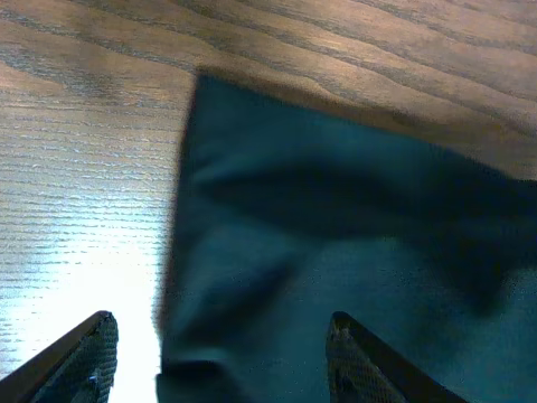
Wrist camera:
What is the remaining forward travel for the fingers to reach the black fabric seen at [341, 218]? Use a full sentence. In the pointing direction, the distance still to close between the jaws and the black fabric seen at [341, 218] is 0.104 m.
Tell me if the tool tip is pointed at the black fabric seen at [341, 218] with no more than 0.05 m of miss. no
